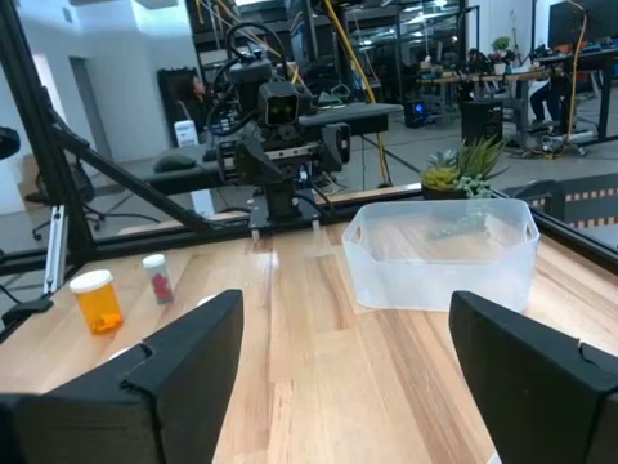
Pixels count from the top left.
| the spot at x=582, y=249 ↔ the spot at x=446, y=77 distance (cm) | 517.2 |
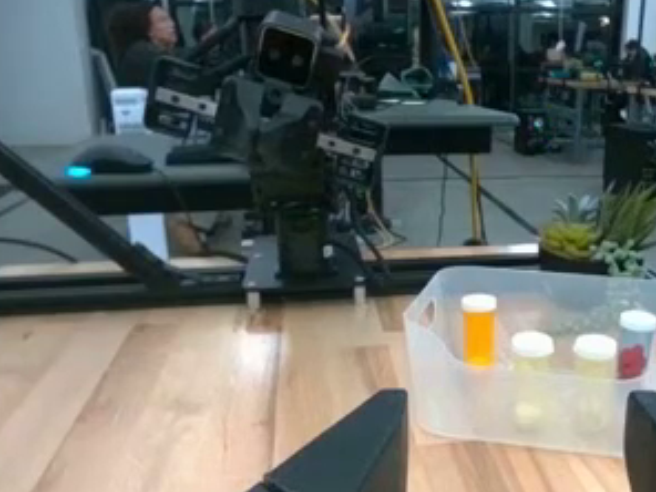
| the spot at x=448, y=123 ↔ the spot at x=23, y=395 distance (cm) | 81.6 |
